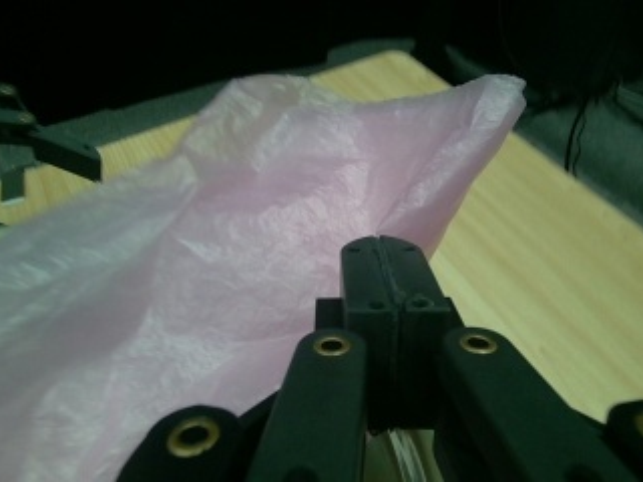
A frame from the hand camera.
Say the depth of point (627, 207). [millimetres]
approx. 1282 mm
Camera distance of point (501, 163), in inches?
approx. 18.4 in
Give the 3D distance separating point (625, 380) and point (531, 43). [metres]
approx. 1.420 m
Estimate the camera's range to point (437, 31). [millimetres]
approx. 1515 mm
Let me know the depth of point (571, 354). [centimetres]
approx. 33.3 cm
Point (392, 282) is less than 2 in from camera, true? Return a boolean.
false
